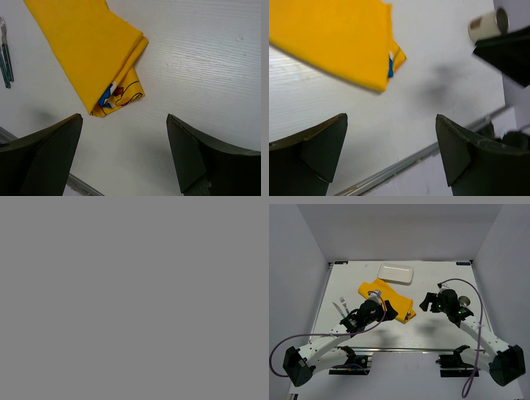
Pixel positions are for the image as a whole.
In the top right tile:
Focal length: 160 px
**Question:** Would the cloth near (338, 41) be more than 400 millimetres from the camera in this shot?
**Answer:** no

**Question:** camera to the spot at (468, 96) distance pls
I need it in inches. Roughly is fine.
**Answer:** Estimated at 19 inches.

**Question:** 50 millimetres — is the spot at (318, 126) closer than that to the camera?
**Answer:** no

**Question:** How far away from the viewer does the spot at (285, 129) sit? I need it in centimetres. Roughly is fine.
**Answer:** Approximately 23 centimetres.

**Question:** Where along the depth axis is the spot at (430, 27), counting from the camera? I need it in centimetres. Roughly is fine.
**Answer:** That's 40 centimetres.

